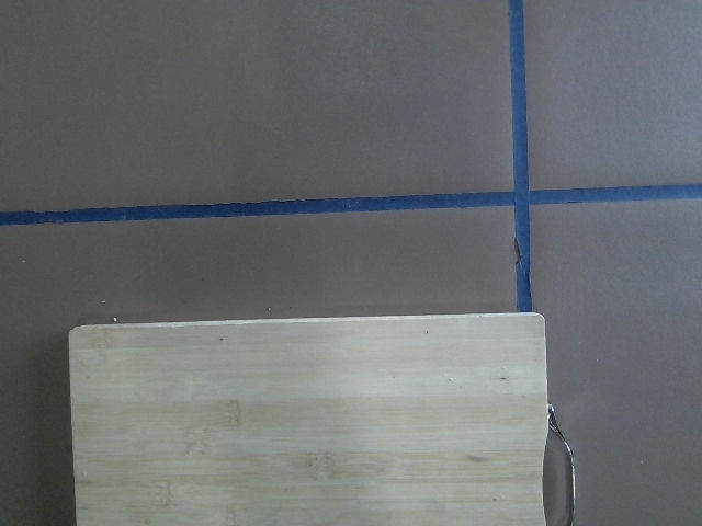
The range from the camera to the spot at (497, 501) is 0.349 m.
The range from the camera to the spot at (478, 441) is 0.349 m.
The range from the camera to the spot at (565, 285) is 0.362 m.
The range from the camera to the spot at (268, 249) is 0.368 m.
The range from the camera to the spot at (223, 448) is 0.354 m.
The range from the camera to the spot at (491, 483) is 0.349 m.
